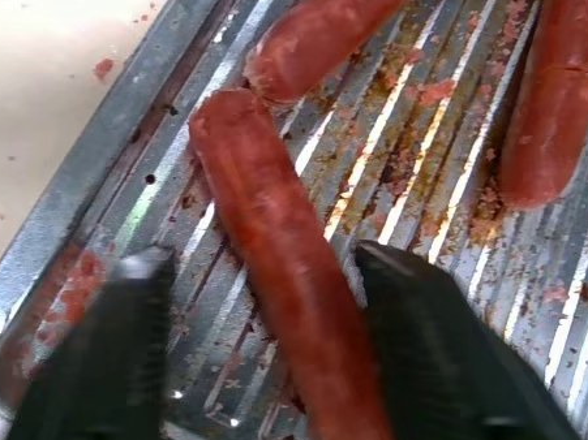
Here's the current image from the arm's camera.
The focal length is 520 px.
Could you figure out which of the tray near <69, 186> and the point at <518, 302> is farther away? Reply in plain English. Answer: The point at <518, 302> is more distant.
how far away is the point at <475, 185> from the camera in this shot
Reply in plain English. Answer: Looks like 5.4 inches.
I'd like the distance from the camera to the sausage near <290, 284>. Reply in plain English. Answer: 4.0 inches.
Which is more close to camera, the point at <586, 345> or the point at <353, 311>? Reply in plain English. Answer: The point at <353, 311> is nearer.
